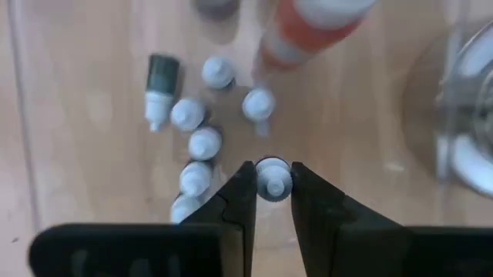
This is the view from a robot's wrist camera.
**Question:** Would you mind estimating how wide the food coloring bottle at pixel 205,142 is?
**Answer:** I'd put it at 0.019 meters.

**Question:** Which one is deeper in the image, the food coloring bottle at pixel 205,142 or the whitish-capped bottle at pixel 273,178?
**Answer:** Probably the food coloring bottle.

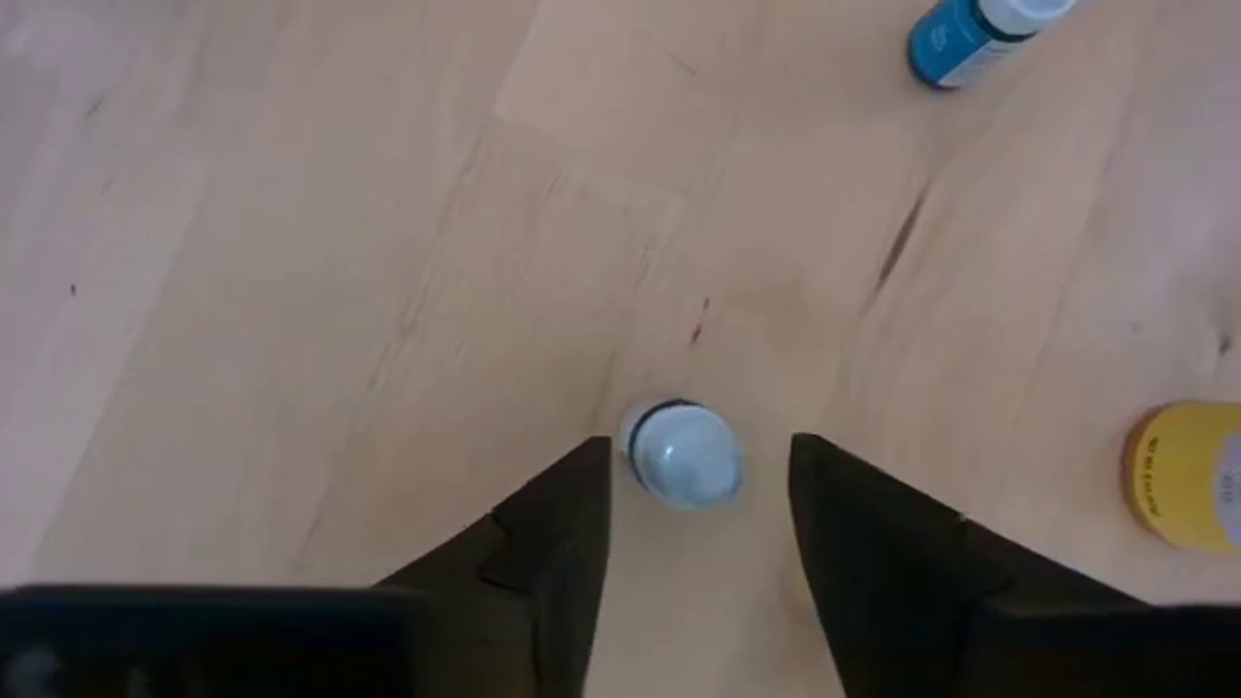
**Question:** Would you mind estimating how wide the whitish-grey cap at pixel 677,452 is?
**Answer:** I'd put it at 0.023 meters.

